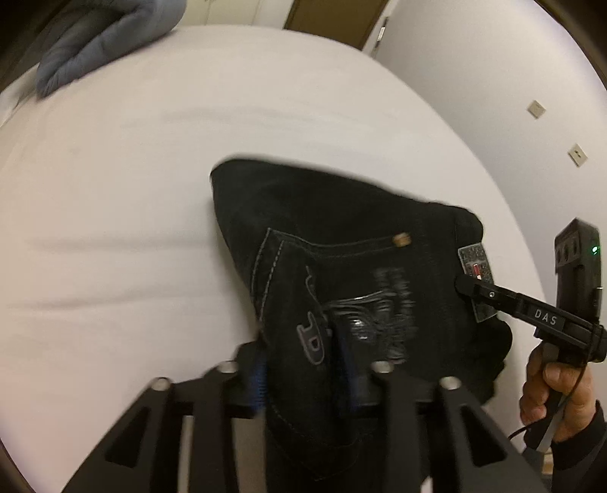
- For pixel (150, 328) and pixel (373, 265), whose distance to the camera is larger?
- pixel (373, 265)
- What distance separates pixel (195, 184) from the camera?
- 17.9 centimeters
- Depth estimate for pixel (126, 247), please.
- 13.8 centimeters
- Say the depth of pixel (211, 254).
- 15.7 centimeters
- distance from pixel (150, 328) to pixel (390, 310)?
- 17.2 centimeters
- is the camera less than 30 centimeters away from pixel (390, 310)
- yes
